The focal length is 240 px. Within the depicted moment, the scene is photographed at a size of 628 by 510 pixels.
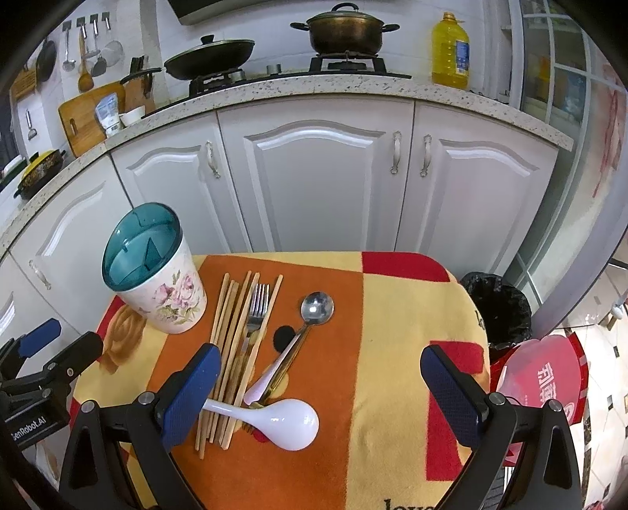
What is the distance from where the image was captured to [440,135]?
417mm

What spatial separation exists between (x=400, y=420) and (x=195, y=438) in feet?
0.72

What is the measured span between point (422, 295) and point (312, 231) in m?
0.44

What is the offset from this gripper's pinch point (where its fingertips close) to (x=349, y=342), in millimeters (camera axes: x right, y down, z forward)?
(38, 38, 143)

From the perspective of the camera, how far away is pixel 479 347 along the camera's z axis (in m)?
0.24

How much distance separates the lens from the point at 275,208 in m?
0.64

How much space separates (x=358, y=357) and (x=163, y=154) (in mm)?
705

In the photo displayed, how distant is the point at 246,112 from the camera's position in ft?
1.43

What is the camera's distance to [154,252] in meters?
0.27

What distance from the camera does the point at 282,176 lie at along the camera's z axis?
563mm

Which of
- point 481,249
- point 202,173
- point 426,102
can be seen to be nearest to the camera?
point 426,102

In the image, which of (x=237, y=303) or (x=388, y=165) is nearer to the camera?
(x=237, y=303)

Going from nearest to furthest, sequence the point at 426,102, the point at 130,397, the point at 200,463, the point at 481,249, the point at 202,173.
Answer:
the point at 200,463 → the point at 130,397 → the point at 426,102 → the point at 202,173 → the point at 481,249

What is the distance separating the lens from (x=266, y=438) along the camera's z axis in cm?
20.3

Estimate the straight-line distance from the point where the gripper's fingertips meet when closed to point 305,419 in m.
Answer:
0.12

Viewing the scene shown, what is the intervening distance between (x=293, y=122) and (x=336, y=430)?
1.830ft

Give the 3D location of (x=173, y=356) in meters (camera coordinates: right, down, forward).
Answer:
(-0.188, 0.103, 0.268)

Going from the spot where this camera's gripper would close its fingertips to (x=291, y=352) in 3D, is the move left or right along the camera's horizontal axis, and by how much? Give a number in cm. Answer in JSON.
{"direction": "left", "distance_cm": 3.0}

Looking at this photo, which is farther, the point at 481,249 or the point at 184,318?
the point at 481,249

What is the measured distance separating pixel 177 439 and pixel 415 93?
563 millimetres

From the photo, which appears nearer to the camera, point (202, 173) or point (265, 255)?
point (265, 255)

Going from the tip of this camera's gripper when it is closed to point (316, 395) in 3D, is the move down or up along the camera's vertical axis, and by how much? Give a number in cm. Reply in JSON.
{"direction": "down", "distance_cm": 8.6}

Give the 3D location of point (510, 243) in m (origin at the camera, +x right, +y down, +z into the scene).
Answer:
(0.630, -0.113, 0.594)

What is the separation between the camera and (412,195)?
1.807 feet

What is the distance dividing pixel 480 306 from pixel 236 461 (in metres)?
0.80

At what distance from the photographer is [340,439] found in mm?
199

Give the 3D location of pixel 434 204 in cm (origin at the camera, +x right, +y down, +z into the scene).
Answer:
(30.9, -19.2, 55.7)
